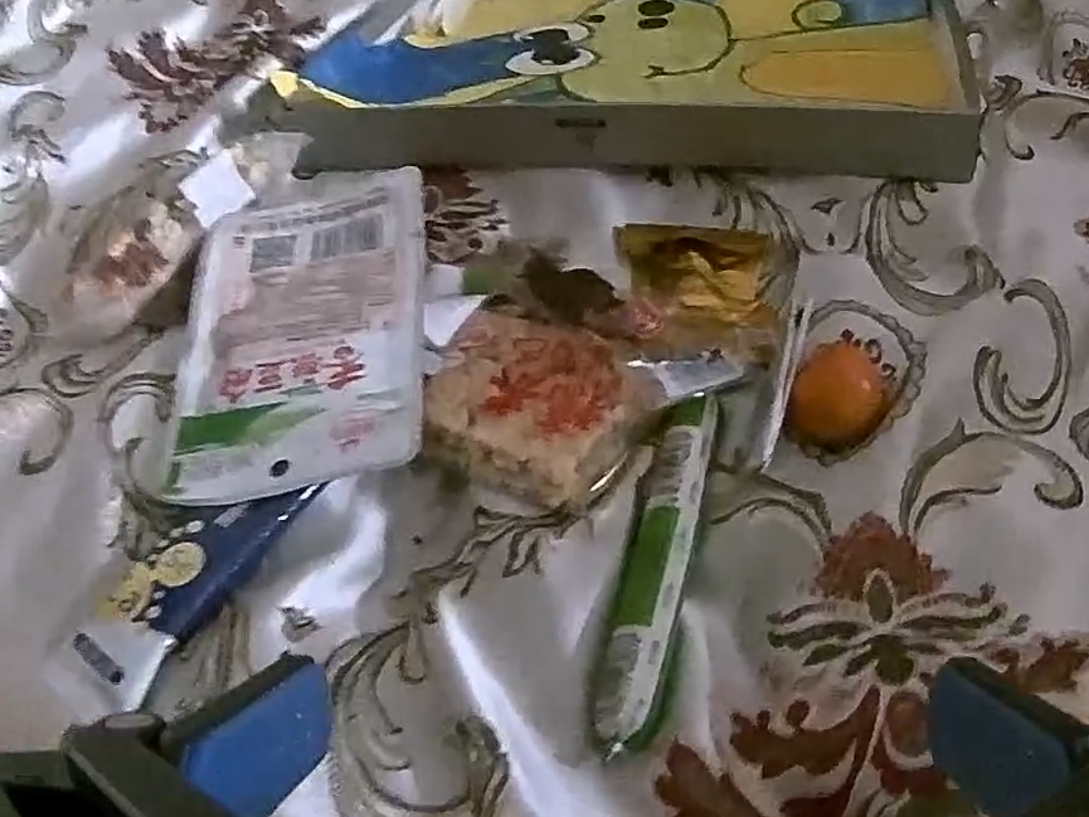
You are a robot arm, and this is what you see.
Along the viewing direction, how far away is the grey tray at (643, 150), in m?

0.424 m

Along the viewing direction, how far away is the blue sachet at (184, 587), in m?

0.266 m

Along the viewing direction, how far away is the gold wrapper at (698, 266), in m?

0.388 m

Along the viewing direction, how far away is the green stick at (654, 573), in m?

0.278 m

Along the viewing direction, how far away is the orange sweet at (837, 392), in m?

0.307 m

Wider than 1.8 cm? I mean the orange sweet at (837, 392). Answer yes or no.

Yes

